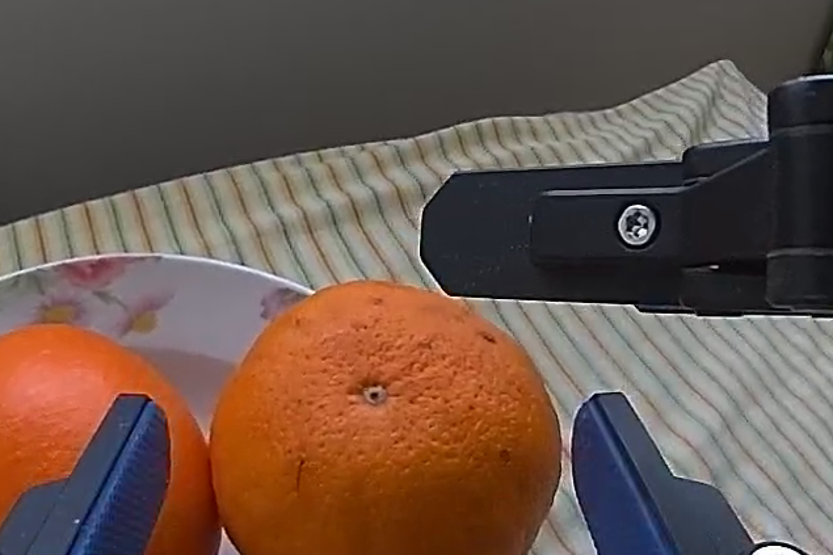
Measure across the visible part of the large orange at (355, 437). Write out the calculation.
Physical span ≈ 6.9 cm
Edge pixels: (238, 367), (532, 544)
Apparent span = √((532 - 238)² + (544 - 367)²) = 343 px
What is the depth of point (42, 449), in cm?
14.1
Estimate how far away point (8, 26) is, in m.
0.375
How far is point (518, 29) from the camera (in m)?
0.534
